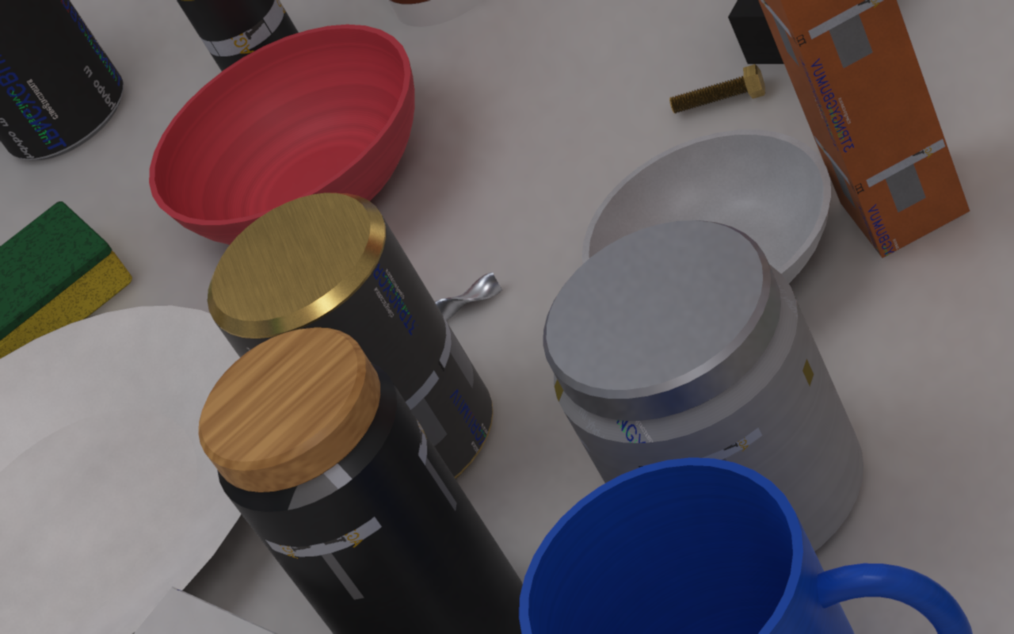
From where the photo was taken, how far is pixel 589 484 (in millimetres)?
777

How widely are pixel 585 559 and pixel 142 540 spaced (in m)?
0.275

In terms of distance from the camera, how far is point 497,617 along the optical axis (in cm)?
71.9

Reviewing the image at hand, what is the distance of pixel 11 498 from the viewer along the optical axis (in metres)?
0.907

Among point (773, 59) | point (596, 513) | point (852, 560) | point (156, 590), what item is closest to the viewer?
point (596, 513)

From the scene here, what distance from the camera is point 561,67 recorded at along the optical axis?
97.5 centimetres

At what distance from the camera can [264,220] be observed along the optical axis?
0.786 metres

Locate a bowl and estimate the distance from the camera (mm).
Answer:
(287, 129), 1011 mm

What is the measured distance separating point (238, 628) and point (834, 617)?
21.6 centimetres

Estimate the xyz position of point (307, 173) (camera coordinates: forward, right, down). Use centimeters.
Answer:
(99.1, -9.6, -6.9)

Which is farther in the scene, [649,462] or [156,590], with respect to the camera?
[156,590]

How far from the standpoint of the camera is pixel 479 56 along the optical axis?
100.9 cm

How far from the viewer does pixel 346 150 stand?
39.04 inches

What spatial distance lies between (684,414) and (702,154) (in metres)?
0.218

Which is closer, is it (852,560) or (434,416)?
(852,560)

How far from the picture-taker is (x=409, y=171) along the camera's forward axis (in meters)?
0.965

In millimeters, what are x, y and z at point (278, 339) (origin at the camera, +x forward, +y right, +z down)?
(686, -76, 8)

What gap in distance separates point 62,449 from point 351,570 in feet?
0.928
